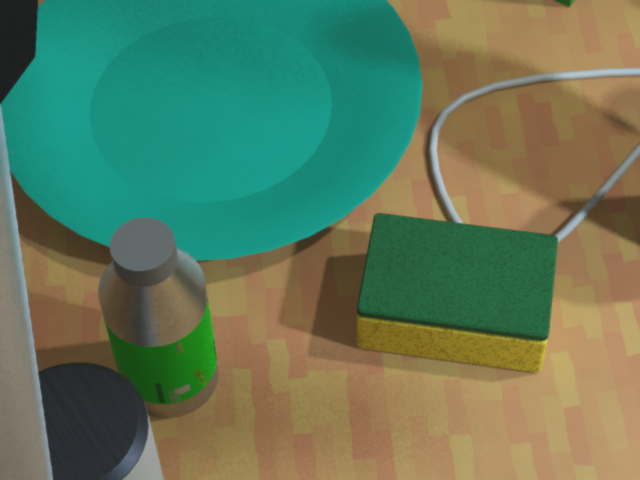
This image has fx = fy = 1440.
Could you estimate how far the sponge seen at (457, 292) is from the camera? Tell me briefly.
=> Roughly 0.74 m from the viewpoint.
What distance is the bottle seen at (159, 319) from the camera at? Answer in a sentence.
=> It's roughly 0.67 m from the lens.
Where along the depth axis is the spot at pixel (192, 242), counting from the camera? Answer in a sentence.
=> The spot at pixel (192, 242) sits about 0.79 m away.
